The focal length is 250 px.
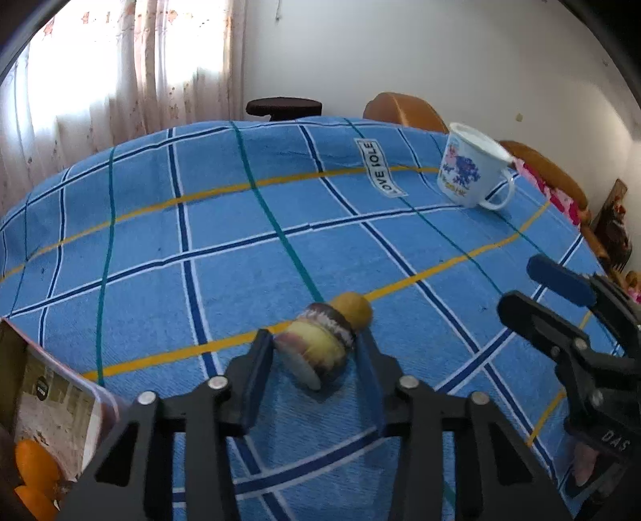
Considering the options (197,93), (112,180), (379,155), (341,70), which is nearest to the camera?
(112,180)

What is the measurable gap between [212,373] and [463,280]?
197 mm

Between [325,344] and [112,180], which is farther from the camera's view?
[112,180]

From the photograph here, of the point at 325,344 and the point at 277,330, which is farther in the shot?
the point at 277,330

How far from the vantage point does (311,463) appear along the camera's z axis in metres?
0.091

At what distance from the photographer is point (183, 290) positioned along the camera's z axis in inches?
5.86

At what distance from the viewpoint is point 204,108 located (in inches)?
54.49

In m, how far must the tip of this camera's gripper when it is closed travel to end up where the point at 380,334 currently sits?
0.044

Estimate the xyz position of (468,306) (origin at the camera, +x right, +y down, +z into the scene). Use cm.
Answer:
(11.9, 2.5, 16.0)

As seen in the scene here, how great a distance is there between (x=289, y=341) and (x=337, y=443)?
0.058m

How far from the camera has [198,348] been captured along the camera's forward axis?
0.124m

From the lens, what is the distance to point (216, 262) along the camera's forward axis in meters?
0.168

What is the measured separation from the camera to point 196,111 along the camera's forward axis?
1349 mm

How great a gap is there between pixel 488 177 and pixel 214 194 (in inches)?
12.85

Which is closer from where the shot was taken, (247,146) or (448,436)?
(448,436)

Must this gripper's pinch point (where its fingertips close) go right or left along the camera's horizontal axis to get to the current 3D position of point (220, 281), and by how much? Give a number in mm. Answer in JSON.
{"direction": "left", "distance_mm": 63}

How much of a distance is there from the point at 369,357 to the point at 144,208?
0.241 meters

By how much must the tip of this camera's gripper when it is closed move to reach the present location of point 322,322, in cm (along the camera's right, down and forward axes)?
(0.4, -1.2, -1.9)

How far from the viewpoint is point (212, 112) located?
1468 mm

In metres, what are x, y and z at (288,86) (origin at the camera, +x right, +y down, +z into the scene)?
(-0.229, -1.733, 1.766)

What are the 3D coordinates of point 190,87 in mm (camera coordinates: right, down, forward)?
(-813, -1231, 1114)

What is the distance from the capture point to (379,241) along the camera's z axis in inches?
7.92

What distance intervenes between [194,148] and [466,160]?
0.317 meters

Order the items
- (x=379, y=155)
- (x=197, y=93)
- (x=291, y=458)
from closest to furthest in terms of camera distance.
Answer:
(x=291, y=458)
(x=379, y=155)
(x=197, y=93)

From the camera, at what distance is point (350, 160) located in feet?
0.880

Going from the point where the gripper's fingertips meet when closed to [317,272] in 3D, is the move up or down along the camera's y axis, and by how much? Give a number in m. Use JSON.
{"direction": "up", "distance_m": 0.036}

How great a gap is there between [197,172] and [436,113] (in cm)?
137.1
